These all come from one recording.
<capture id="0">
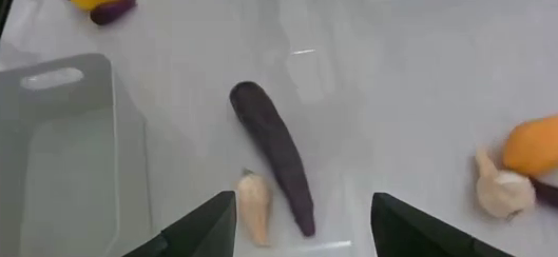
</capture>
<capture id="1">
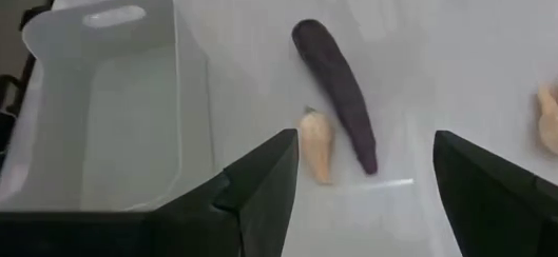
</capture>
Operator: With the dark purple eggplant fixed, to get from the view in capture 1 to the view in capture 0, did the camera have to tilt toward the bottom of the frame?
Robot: no
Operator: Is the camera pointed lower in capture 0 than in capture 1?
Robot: no
